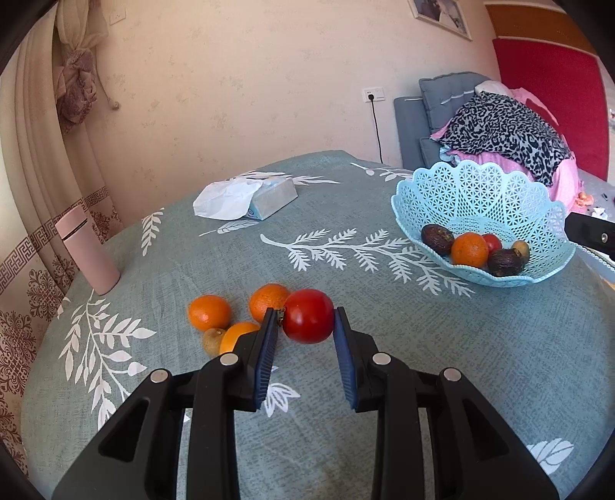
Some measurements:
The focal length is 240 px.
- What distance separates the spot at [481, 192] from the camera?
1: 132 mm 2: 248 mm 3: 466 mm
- 2: 248 mm
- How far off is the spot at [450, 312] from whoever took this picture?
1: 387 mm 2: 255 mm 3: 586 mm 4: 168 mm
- 4: 168 mm
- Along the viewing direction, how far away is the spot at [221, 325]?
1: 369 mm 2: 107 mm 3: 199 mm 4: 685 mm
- 3: 199 mm
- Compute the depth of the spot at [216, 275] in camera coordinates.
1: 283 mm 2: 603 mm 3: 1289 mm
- 1: 283 mm
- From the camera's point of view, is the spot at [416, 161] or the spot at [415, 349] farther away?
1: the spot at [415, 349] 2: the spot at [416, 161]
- 2: the spot at [416, 161]
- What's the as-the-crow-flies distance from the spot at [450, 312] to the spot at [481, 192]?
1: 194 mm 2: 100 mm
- 1: 194 mm
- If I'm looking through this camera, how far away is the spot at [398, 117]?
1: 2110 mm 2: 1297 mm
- 2: 1297 mm
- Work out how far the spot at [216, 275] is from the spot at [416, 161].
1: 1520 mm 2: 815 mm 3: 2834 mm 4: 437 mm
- 1: 1520 mm
